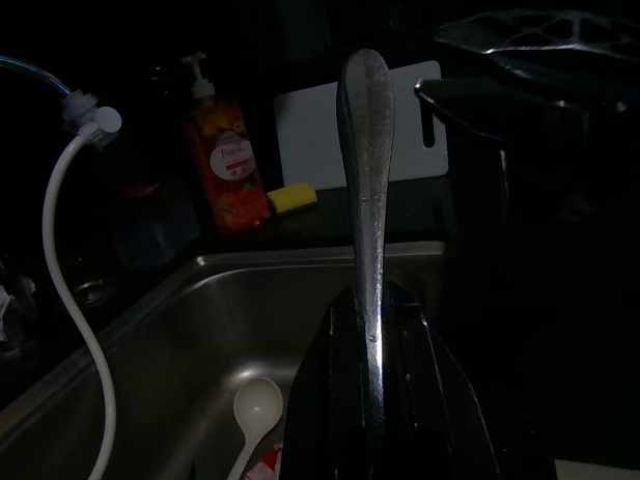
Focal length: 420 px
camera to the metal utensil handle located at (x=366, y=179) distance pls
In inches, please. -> roughly 4.2 in
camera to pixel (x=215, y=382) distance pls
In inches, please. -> roughly 24.6 in
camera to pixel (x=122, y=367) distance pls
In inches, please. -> roughly 19.2 in
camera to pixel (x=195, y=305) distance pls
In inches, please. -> roughly 23.6 in
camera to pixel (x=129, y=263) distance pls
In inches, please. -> roughly 23.7 in
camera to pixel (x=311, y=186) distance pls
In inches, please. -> roughly 31.1 in
